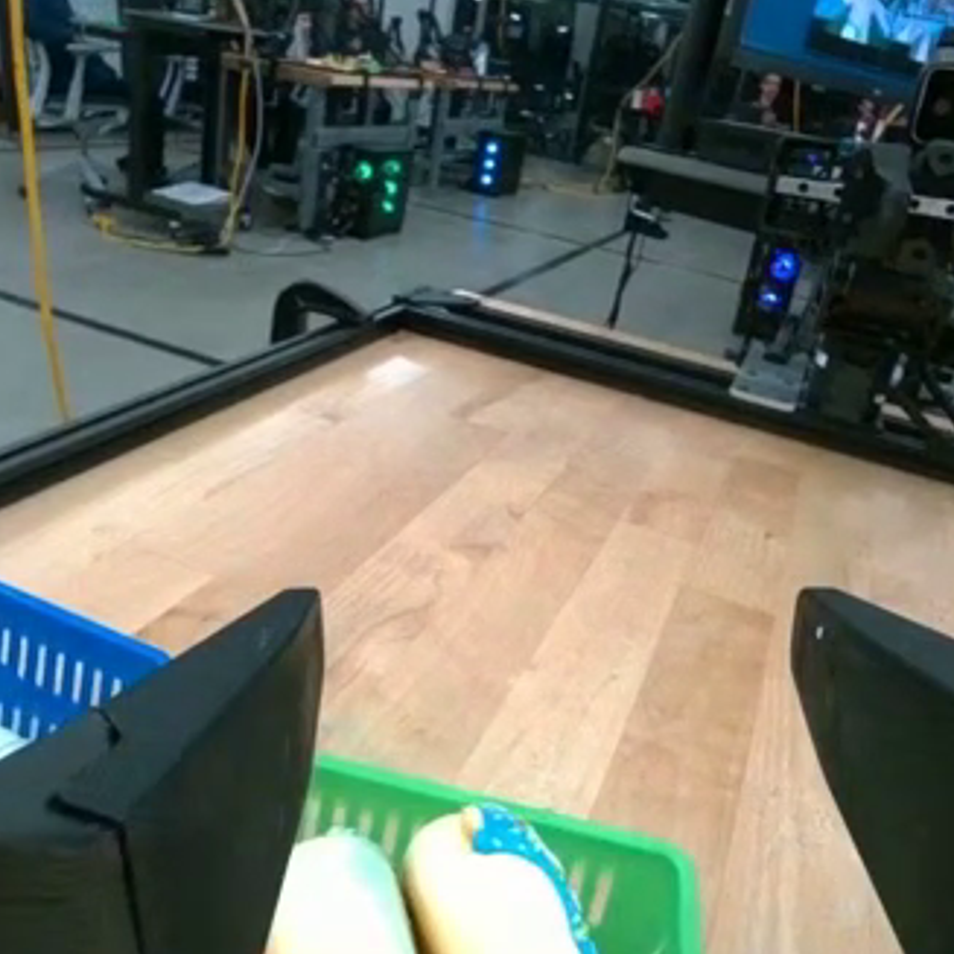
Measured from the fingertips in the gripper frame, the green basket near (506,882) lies 0.3 cm left, 8.5 cm down and 4.8 cm forward.
